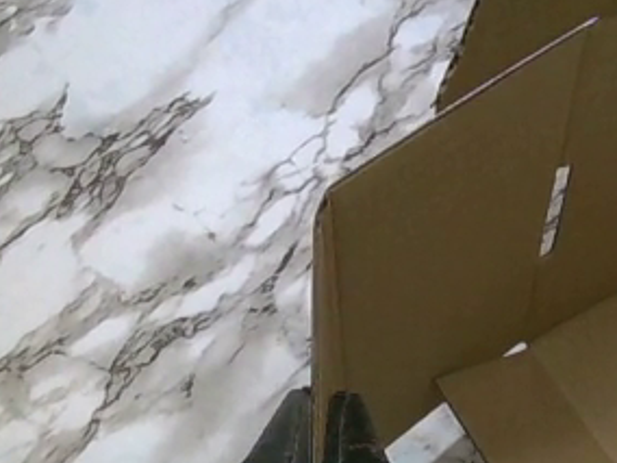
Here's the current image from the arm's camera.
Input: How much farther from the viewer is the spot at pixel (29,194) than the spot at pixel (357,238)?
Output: Close to 6.2 inches.
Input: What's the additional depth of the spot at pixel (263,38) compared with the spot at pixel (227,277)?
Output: 2.1 inches.
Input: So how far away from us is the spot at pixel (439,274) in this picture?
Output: Around 7.1 inches.
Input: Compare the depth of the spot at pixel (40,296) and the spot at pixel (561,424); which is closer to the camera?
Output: The nearer one is the spot at pixel (561,424).
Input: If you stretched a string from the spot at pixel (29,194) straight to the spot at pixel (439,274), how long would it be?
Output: I get 7.3 inches.
